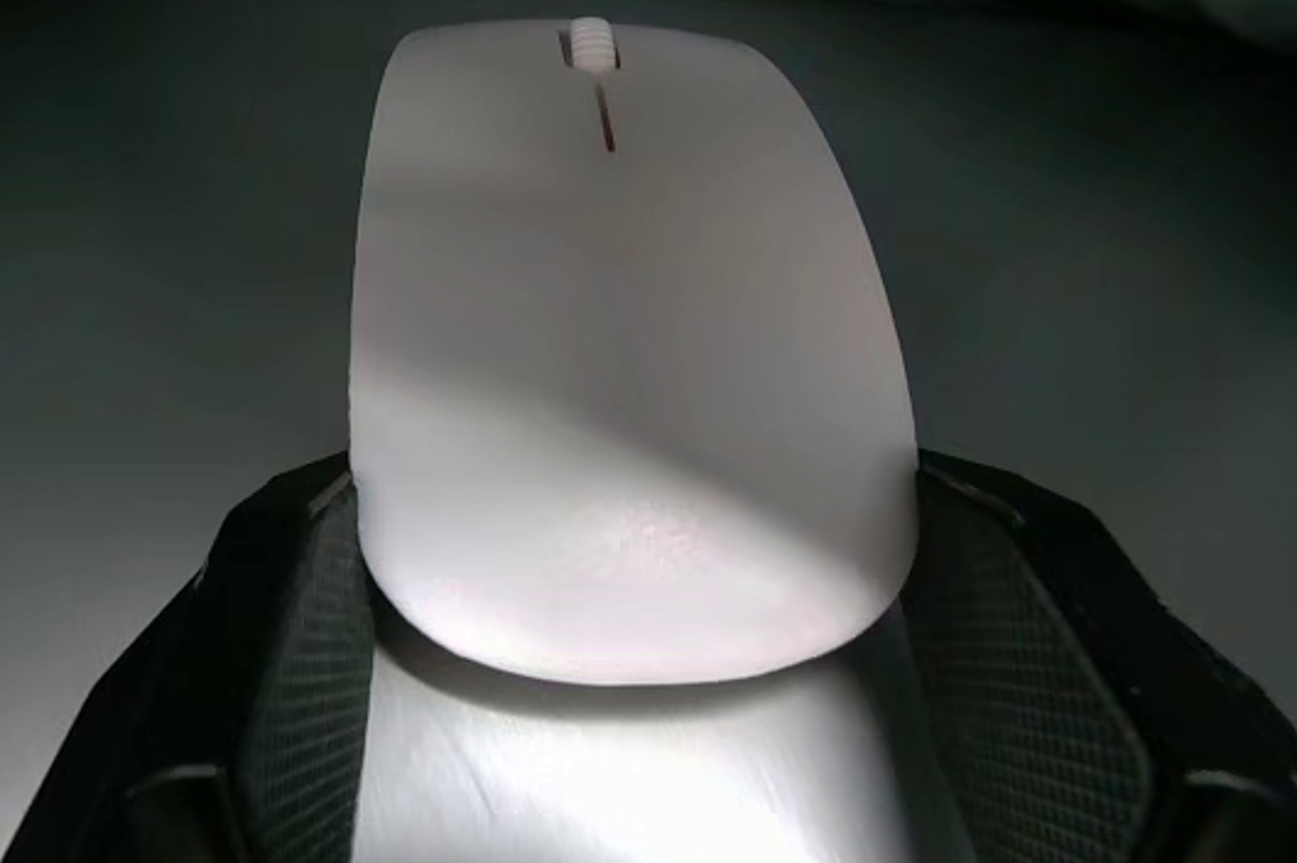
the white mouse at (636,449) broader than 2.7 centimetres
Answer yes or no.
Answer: yes
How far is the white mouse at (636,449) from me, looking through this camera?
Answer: Its depth is about 9.1 centimetres.
